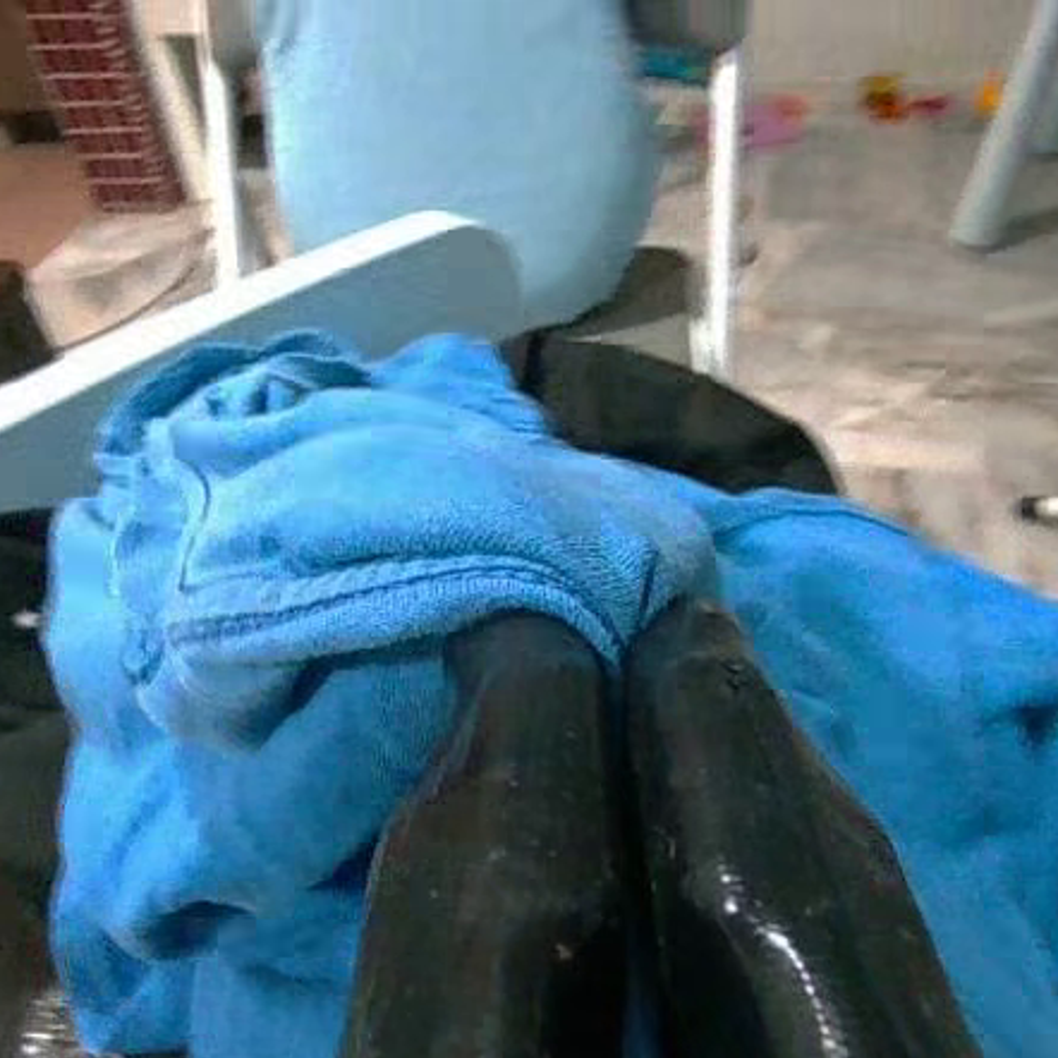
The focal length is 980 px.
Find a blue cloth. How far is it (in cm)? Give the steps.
Pixel: (494, 113)
Opposite edges: (274, 163), (657, 163)
Span in pixels = 657 - 274 = 383 px
Physical span ≈ 29.3 cm
Depth = focal length * physical span / span in pixels = 980 * 29.3 / 383 = 75.0 cm
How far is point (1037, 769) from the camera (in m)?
0.190
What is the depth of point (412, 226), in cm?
43.7
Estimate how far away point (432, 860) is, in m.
0.061
